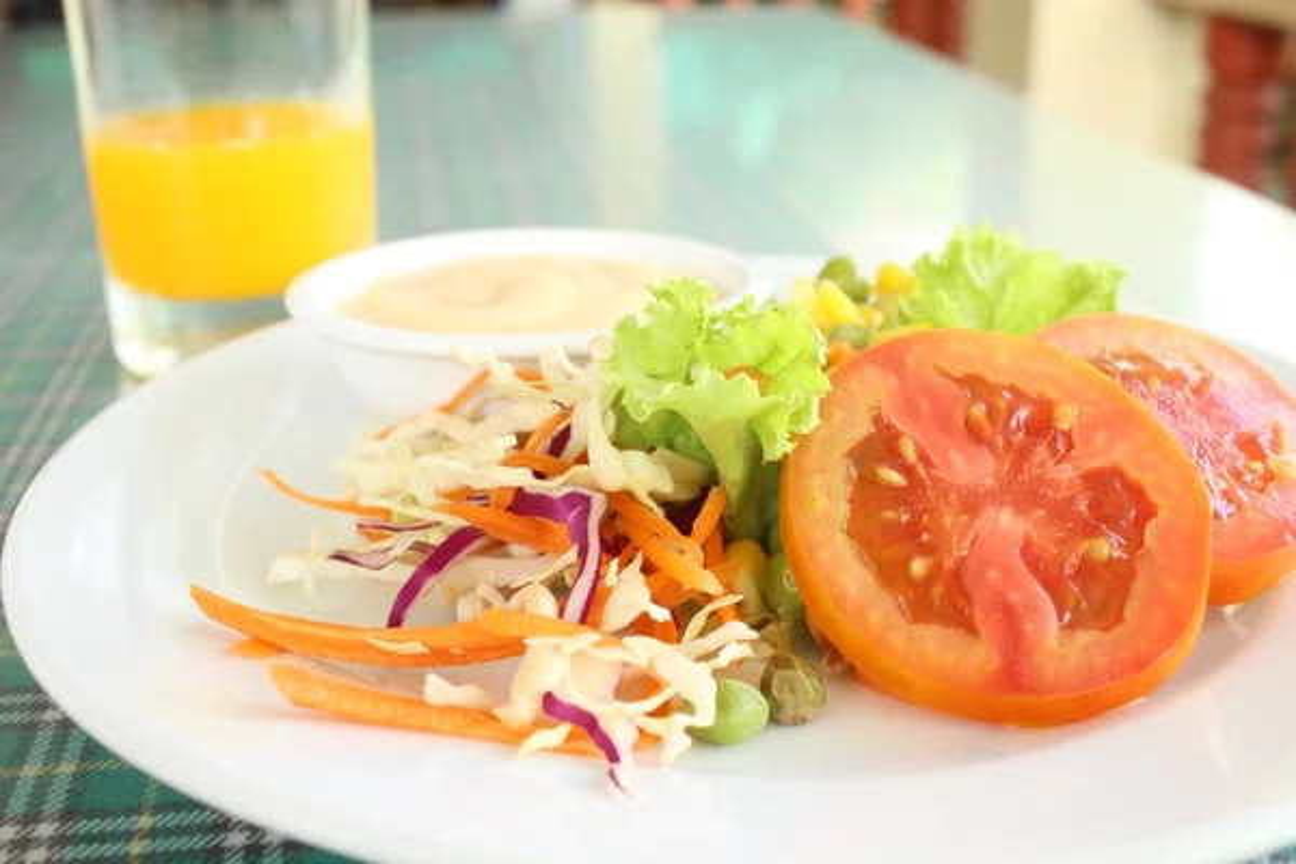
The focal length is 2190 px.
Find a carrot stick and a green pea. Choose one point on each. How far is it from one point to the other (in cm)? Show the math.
Carrot stick: at (405, 709), depth: about 29.9 cm
Green pea: at (735, 713), depth: about 30.9 cm
Gap in the image plane: about 4.5 cm
Depth gap = 30.9 - 29.9 = 1.0 cm
Distance = sqrt(gap in the image plane^2 + depth gap^2) = sqrt(4.5^2 + 1.0^2) = 4.6 cm
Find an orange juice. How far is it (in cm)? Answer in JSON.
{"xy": [230, 195], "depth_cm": 49.8}
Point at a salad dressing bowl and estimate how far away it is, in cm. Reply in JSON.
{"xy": [435, 355], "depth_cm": 40.9}
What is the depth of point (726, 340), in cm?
33.6
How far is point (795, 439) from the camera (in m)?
0.333
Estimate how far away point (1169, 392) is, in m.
0.353
